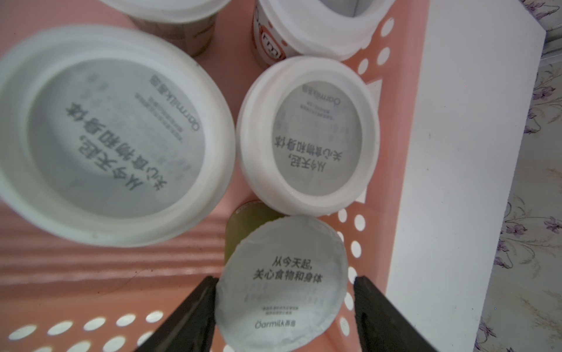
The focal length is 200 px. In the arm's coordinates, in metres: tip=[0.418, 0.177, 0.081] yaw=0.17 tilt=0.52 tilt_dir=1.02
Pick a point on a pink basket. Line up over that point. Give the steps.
Pink basket: pixel (91, 328)
Spot straight below the gripper: (281, 287)
Offset right in the image: about -0.106 m
Offset up in the image: about -0.048 m
Image right, in the arm's axes = (cos(yaw), sin(yaw)) = (cos(0.17), sin(0.17)) = (0.986, 0.169)
Image up, in the arm's axes = (-sin(yaw), cos(yaw)) = (-0.169, 0.986)
Move = offset right * image right + offset up * image up = -0.106 * (0.986, 0.169) + (-0.048) * (-0.169, 0.986) = (-0.096, -0.065) m
New position = tip + move = (0.418, 0.177) + (-0.096, -0.065) = (0.322, 0.112) m
Distance to move = sqrt((-0.096)^2 + (-0.065)^2) = 0.116 m
Lined up before the move (within 0.02 m)? 0.116 >= 0.02, so no
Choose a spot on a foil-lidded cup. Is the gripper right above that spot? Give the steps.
Foil-lidded cup: pixel (282, 268)
Spot straight below the gripper: (281, 287)
Offset right in the image: about -0.003 m
Offset up in the image: about 0.014 m
Image right, in the arm's axes = (cos(yaw), sin(yaw)) = (cos(0.17), sin(0.17)) = (0.986, 0.169)
Image up, in the arm's axes = (-sin(yaw), cos(yaw)) = (-0.169, 0.986)
Move = offset right * image right + offset up * image up = -0.003 * (0.986, 0.169) + 0.014 * (-0.169, 0.986) = (-0.005, 0.013) m
New position = tip + move = (0.418, 0.177) + (-0.005, 0.013) = (0.413, 0.190) m
Distance to move = sqrt((-0.005)^2 + 0.013^2) = 0.014 m
Lined up (within 0.02 m)? 0.014 < 0.02, so yes
